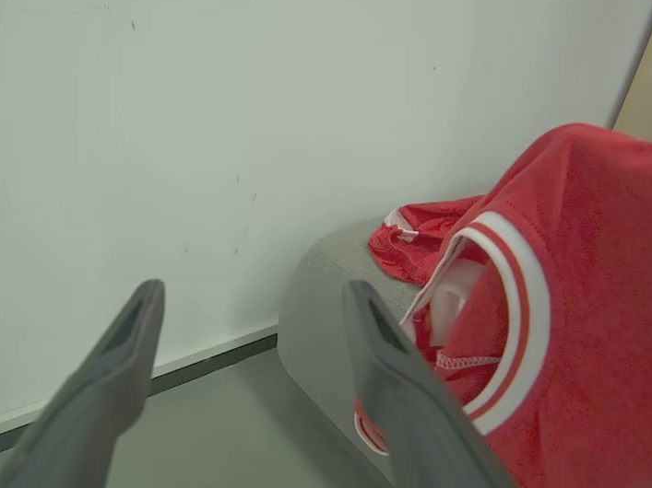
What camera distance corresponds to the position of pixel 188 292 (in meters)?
0.742

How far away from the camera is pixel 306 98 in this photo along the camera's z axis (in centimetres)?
74.2

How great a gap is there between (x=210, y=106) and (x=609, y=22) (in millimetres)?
1128

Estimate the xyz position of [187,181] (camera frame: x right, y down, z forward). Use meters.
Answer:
(-0.204, -0.094, 0.655)

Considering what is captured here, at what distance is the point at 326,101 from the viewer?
772mm

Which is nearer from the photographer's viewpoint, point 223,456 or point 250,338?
point 223,456

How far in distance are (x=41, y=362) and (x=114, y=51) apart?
455mm

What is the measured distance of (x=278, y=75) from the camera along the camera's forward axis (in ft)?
2.253

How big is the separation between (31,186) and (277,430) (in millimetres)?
546

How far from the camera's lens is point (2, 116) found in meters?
0.458

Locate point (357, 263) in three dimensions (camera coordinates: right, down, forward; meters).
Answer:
(0.043, 0.028, 0.623)

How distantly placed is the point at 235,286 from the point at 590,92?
3.848ft

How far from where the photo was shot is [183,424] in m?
0.719

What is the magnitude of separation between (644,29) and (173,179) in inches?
54.91

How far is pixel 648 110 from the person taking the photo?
1266 mm

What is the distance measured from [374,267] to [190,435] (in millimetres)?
421

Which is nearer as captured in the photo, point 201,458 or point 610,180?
point 610,180

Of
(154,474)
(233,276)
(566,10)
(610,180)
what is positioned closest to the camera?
(610,180)

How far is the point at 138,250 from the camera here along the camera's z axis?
64.5 centimetres

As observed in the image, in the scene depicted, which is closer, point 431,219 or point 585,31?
point 431,219

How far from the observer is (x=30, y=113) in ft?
1.568

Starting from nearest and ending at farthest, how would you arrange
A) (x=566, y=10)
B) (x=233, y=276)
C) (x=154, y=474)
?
(x=154, y=474) < (x=233, y=276) < (x=566, y=10)

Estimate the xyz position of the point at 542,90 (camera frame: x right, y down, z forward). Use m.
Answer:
(0.528, -0.375, 1.211)
